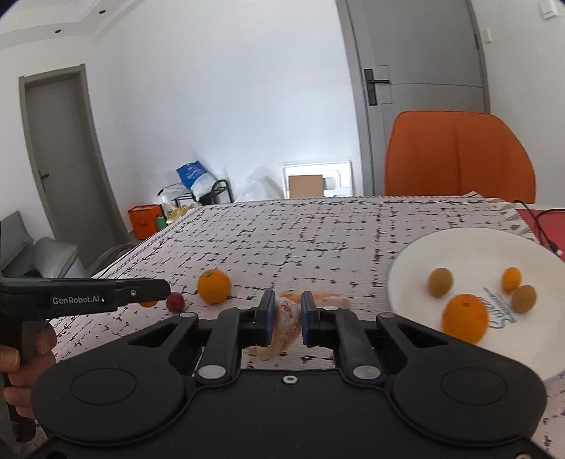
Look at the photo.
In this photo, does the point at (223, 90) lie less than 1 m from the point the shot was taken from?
No.

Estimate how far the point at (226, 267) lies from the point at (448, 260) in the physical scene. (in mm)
264 mm.

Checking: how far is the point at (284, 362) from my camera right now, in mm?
193 mm.

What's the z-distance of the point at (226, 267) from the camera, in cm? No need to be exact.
33 cm.

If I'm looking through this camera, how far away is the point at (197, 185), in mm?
1797 mm.

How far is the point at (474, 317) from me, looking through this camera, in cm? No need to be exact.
15 cm.

